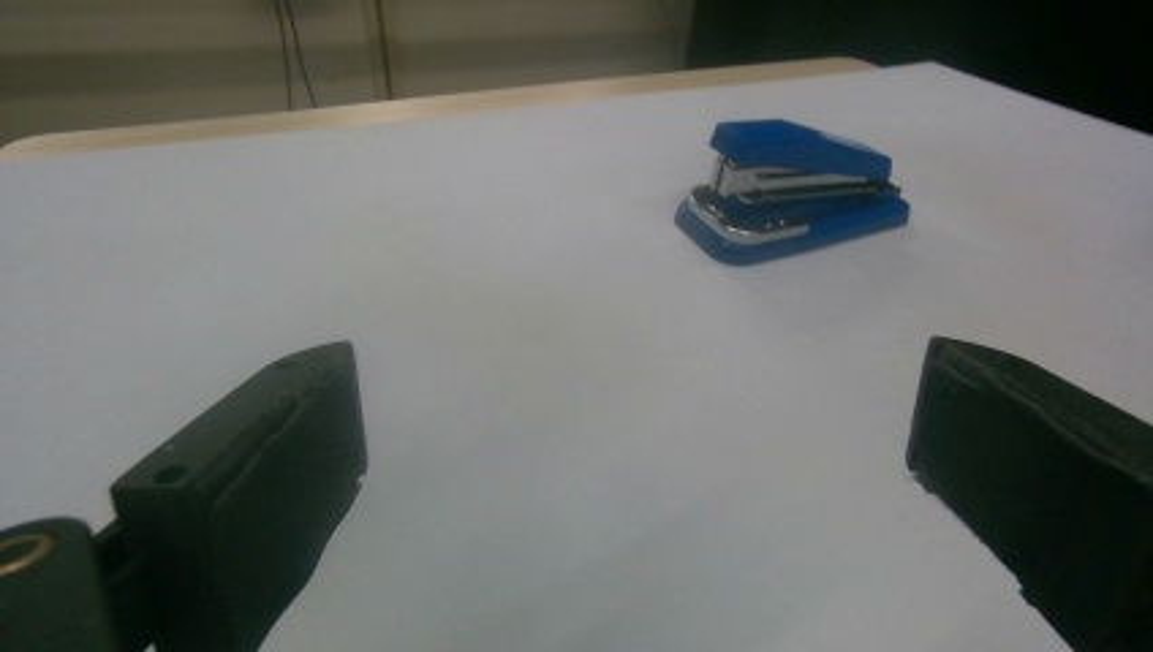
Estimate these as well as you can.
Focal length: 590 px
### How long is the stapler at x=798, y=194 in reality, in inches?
Roughly 4.6 in

